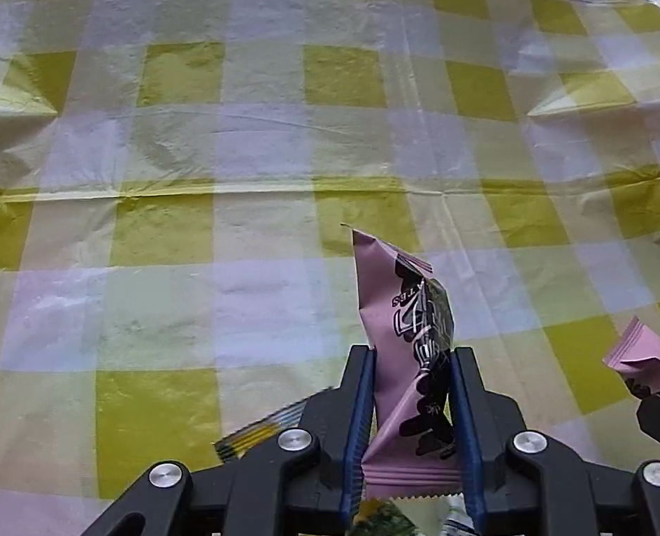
Can you tell how far the surface at (148, 393) is from the camera (centimeters)?
Answer:
16.7
What's the distance to the surface at (468, 73) from the camera position (centimeters)?
Answer:
30.3
Tell me how far into the scene the surface at (430, 149) sits, measured from the camera. Use centimeters.
Answer:
27.2
Give the 3D distance separating the surface at (468, 73) and the surface at (430, 149). Use centimeters.
Answer:
9.2
the depth at the surface at (635, 307) (centimeters)?
Answer:
23.2
depth of the surface at (512, 318)
Use centimeters.
Answer:
21.5
Which of these two is further from the camera: the surface at (602, 490), the surface at (392, 513)?
Answer:
surface at (392, 513)
